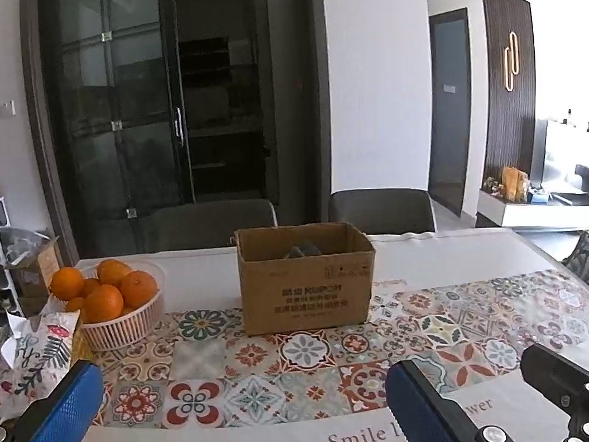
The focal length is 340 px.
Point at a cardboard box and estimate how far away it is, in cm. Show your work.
Location: (308, 292)
Endpoints: (240, 282), (372, 271)
Size in the image = √((372 − 240)² + (282 − 271)²) = 132 px
Actual size ≈ 23.1 cm
Depth = focal length × actual size / size in the image = 340 × 23.1 / 132 = 59.5 cm
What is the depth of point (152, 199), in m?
1.864
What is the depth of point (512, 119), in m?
2.199
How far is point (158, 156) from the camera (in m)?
1.747
